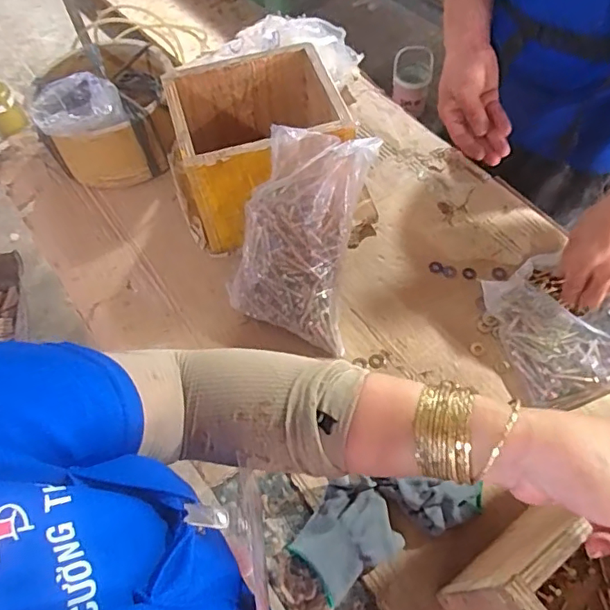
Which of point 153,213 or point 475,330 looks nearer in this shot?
point 475,330

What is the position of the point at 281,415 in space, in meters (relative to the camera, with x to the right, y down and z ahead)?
(-0.015, 0.067, 0.315)

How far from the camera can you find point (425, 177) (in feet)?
2.657

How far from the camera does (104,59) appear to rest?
86.0 centimetres

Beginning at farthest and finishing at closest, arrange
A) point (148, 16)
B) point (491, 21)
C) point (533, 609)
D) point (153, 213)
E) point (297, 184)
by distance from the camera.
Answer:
1. point (148, 16)
2. point (153, 213)
3. point (491, 21)
4. point (297, 184)
5. point (533, 609)

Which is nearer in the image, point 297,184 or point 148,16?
point 297,184

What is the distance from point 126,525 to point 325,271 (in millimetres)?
429

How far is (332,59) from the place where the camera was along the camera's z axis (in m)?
0.889

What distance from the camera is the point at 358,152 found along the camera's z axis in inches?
24.33

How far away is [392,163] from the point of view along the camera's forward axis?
0.820 metres

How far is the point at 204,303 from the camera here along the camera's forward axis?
728mm

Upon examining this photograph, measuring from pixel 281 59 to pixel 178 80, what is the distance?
0.464 ft

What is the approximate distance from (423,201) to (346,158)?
8.41 inches

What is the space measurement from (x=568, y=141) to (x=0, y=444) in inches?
30.63

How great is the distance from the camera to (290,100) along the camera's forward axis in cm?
76.5

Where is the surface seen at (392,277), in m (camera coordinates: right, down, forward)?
(0.122, -0.038, 0.717)

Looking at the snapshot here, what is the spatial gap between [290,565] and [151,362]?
1.074 feet

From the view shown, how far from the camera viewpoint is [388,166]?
2.681 ft

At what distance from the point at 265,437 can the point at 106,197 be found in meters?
0.636

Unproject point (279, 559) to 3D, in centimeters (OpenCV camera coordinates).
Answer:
(-2.7, 26.9, 54.7)

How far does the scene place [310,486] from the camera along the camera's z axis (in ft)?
1.895

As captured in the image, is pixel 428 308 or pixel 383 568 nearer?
pixel 383 568

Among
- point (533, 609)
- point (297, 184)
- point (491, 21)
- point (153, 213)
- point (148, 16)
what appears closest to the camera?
point (533, 609)
